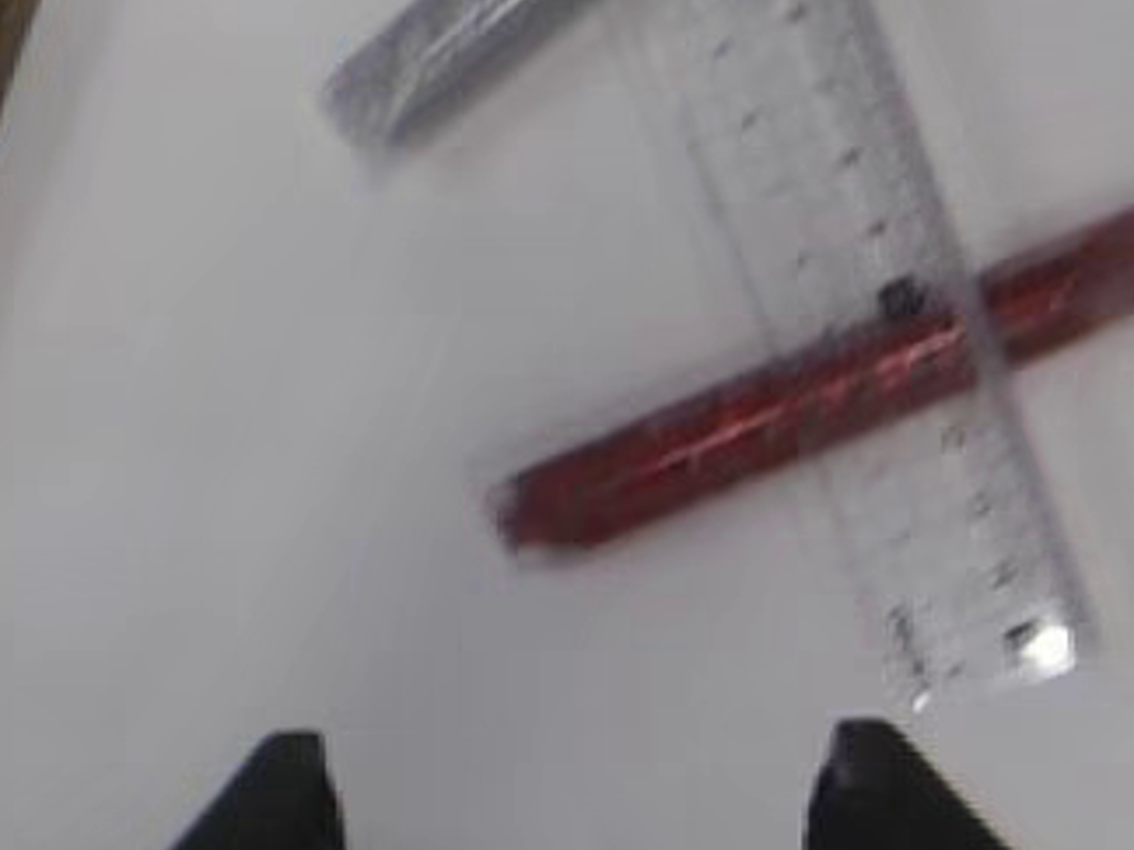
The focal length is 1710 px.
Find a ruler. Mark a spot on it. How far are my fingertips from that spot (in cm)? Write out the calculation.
Where the fingertips would meet: pixel (565, 778), depth ≈ 12.1 cm
Ruler: pixel (771, 64), depth ≈ 23.0 cm
Ahead = object depth - fingertip depth = 23.0 - 12.1 = 10.9 cm
Right of the fingertips ≈ 2.7 cm
Down from the fingertips ≈ -7.3 cm
Total distance = √(ahead² + right² + down²) = √(10.9² + 2.7² + (-7.3)²) = 13.4 cm
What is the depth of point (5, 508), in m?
0.247
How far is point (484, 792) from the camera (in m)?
0.252
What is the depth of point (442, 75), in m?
0.232
